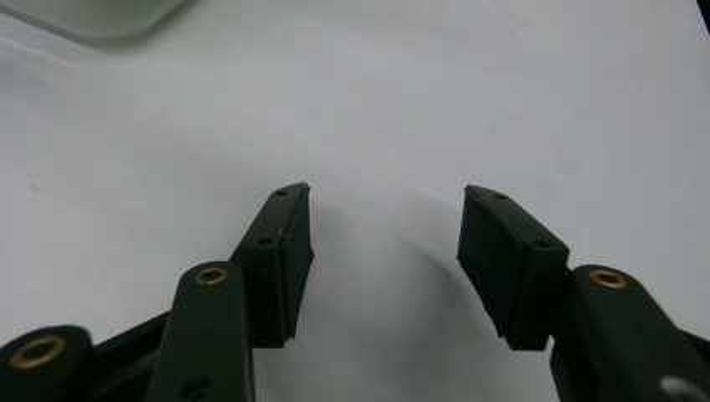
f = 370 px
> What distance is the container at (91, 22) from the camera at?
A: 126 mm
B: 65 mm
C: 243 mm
A
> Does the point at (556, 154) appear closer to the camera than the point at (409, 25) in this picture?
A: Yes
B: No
A
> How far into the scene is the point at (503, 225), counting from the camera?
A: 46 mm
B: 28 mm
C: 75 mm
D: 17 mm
C
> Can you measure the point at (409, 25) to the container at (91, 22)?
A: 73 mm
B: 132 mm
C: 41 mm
B
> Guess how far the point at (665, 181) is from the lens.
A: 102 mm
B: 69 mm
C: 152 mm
C
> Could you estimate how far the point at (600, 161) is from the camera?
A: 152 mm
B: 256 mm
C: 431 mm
A
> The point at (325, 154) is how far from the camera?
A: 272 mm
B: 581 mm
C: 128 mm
C
